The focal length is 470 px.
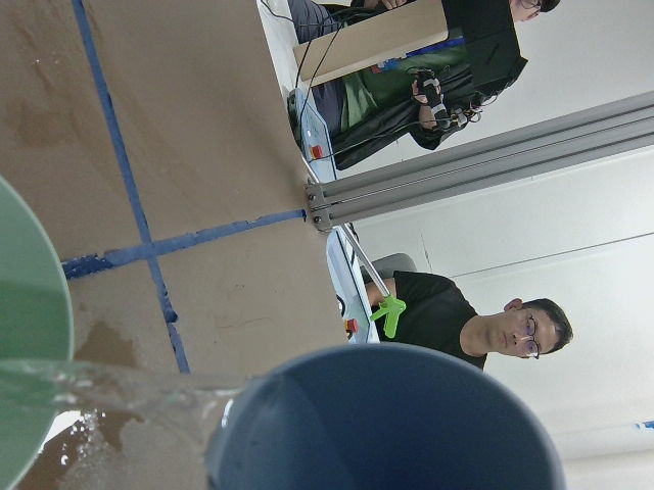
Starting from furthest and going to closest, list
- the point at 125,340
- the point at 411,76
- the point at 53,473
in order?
the point at 411,76, the point at 125,340, the point at 53,473

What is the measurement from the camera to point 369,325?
1178mm

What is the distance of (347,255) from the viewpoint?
1.137 metres

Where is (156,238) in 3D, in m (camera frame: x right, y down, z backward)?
(-0.112, -0.003, -0.309)

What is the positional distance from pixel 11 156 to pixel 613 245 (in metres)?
2.680

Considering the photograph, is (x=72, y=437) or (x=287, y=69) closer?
(x=72, y=437)

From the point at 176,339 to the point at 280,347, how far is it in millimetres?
168

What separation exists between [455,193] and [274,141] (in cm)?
24.2

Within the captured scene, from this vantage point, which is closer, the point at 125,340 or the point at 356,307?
the point at 125,340

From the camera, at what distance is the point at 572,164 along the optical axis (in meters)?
0.579

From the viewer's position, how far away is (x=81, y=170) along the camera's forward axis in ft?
0.845

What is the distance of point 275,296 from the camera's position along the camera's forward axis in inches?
18.63

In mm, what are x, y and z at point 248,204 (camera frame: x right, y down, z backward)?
(-79, -38, -467)

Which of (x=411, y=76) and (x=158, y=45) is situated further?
(x=411, y=76)

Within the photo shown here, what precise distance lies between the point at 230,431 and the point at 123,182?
0.177 meters

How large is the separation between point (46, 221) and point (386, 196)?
0.464m

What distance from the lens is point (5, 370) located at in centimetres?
16.7

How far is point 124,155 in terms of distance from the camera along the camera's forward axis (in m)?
0.297

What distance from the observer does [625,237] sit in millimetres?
2367

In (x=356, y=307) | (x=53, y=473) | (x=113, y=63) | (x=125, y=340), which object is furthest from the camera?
(x=356, y=307)

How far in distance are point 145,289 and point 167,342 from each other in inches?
1.42

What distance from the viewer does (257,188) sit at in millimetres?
498

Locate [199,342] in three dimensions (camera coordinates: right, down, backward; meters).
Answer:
(-0.089, 0.069, -0.327)
